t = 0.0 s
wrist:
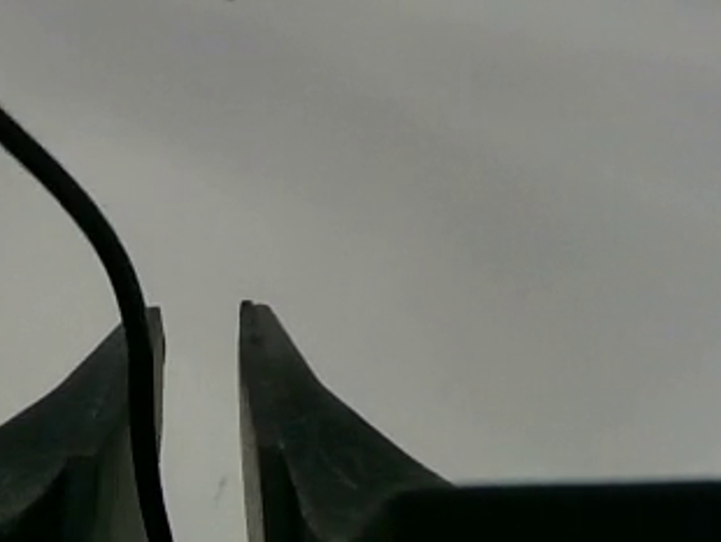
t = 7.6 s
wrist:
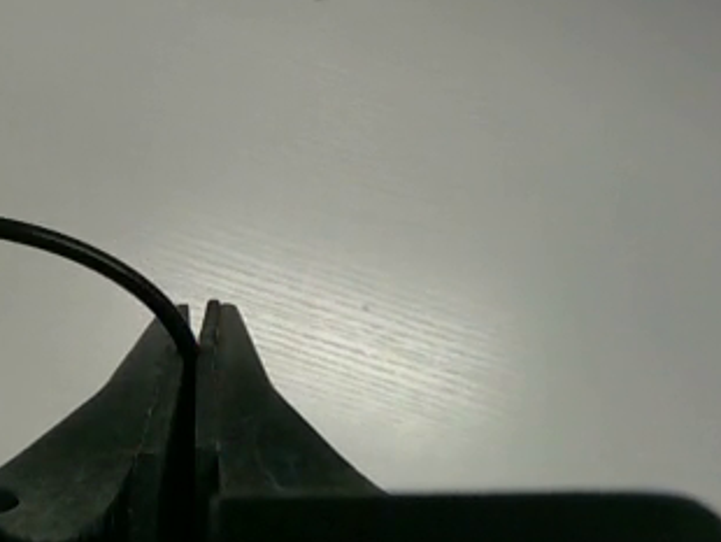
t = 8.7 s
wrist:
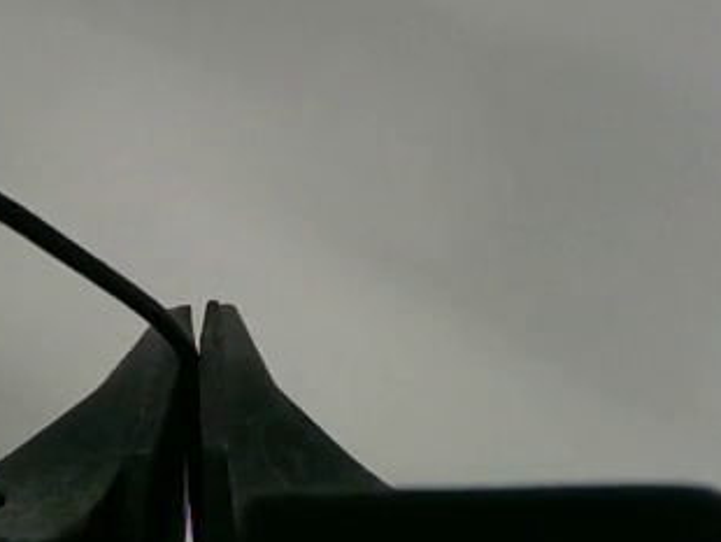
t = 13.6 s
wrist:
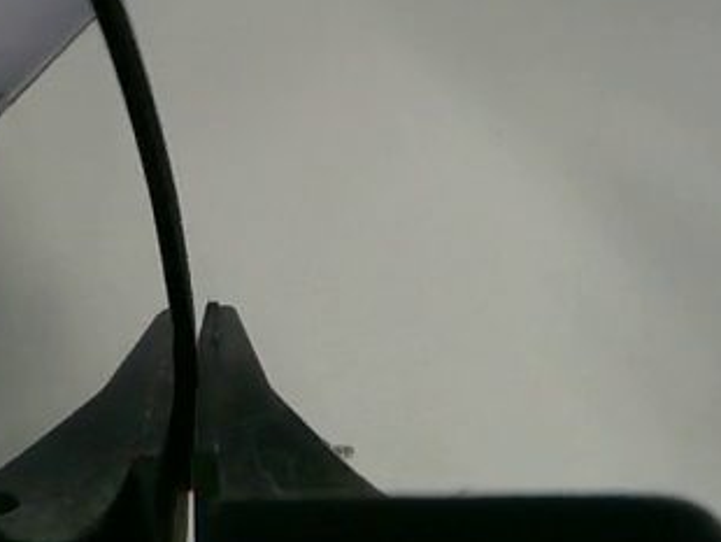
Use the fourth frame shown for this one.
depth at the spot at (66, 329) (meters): 0.46
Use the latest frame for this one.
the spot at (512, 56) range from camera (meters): 0.39
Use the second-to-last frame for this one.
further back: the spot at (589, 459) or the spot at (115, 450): spot at (589, 459)
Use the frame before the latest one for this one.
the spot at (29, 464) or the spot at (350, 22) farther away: spot at (350, 22)
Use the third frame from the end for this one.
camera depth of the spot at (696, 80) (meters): 0.53
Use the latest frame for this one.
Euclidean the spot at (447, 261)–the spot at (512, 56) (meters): 0.10
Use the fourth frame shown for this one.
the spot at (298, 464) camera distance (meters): 0.08
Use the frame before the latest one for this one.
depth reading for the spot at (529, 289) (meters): 0.38
